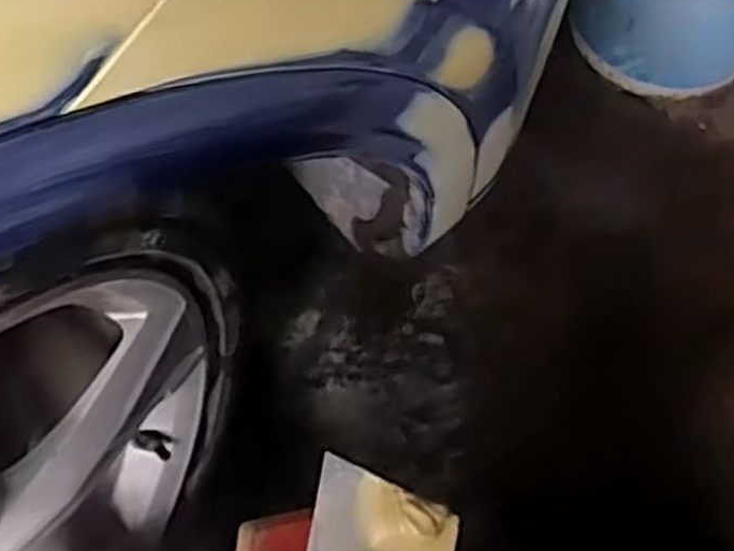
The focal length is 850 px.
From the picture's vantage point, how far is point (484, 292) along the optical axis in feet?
3.415

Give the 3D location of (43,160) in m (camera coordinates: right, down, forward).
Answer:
(-0.086, -0.032, 0.231)

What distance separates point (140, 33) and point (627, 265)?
90.2cm

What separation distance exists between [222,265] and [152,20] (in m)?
0.426

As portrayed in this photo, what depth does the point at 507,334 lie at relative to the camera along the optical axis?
1.040m

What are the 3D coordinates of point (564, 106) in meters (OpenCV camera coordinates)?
(0.250, -0.213, 1.027)

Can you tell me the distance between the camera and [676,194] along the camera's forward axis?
102.8 centimetres

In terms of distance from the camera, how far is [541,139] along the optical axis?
3.393 ft

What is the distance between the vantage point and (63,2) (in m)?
0.196

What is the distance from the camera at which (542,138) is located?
103.4 centimetres

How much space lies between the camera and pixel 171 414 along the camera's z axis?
29.86 inches

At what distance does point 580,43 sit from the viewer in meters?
1.082

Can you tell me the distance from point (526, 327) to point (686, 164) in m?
0.284

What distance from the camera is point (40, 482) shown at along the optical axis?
1.946 ft

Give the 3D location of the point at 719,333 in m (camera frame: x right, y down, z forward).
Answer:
(0.420, 0.064, 1.005)
